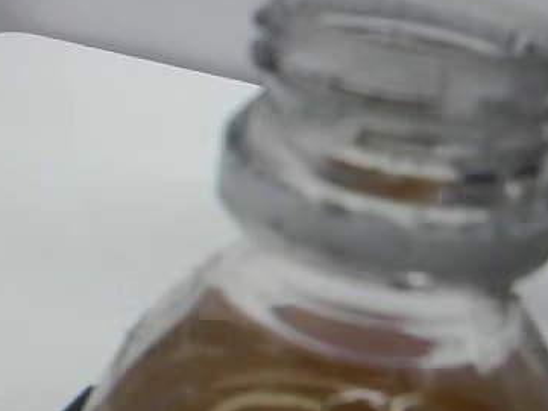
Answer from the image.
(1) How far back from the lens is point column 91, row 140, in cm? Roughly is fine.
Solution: approx. 47 cm
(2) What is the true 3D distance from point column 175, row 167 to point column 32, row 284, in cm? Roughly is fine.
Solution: approx. 14 cm
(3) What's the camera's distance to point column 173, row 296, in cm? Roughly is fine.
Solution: approx. 34 cm
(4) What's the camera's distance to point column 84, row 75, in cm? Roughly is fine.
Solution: approx. 57 cm
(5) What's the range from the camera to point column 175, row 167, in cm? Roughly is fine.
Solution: approx. 46 cm
